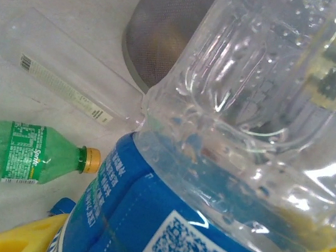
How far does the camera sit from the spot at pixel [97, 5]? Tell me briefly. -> Close to 0.416 m.
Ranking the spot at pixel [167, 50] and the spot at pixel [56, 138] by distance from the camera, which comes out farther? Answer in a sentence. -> That's the spot at pixel [167, 50].
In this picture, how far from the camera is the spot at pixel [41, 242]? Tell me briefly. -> Somewhere near 0.066 m.
